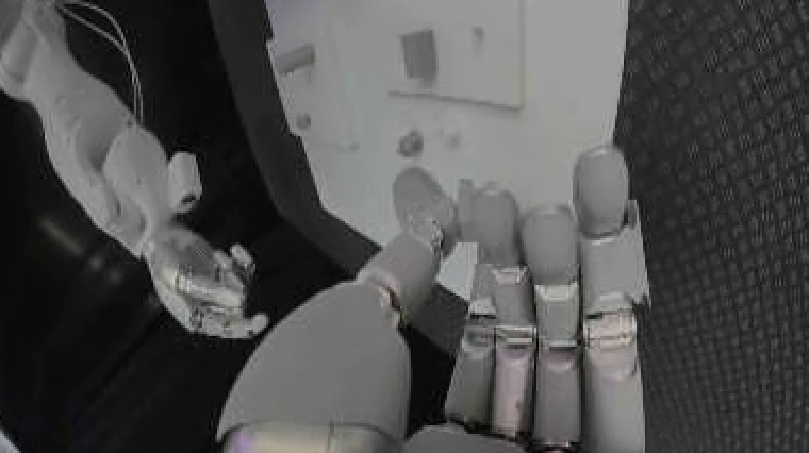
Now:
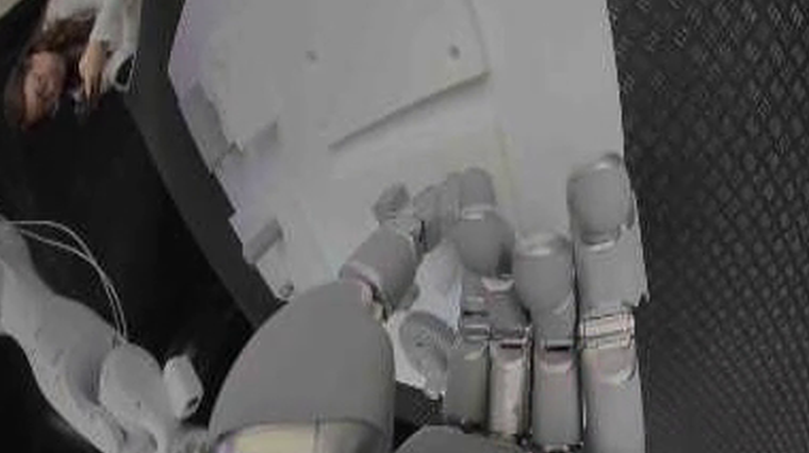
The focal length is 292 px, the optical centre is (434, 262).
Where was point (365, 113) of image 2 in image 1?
out of view
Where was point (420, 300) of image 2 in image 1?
[419, 153]
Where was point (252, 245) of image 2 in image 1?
[282, 59]
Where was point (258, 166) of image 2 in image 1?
out of view
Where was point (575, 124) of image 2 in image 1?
[589, 20]
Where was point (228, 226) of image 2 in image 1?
[263, 50]
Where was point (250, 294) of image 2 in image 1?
[263, 123]
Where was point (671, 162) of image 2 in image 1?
[668, 90]
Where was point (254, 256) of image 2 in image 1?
[280, 70]
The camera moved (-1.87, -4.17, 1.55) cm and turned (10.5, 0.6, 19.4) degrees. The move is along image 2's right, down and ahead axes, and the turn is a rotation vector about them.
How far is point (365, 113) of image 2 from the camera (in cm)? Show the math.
Same point in image 1: out of view, so can't triangulate
Depth by eye ≈ 13.9 cm
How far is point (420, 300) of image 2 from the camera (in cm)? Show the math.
Same point in image 1: (419, 153)
Lens distortion: too large to triangulate
Depth by eye ≈ 21.2 cm
